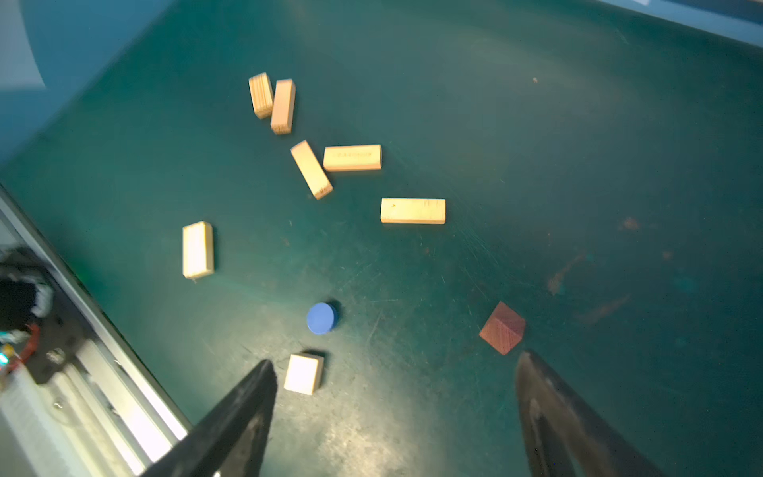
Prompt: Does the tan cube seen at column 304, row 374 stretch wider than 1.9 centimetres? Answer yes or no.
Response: Yes.

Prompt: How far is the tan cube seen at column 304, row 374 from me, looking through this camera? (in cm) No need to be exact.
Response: 27 centimetres.

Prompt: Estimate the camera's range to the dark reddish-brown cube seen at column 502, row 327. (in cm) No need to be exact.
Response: 26 centimetres.

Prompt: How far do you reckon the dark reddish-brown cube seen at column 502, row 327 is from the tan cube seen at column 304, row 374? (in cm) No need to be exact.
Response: 20 centimetres.

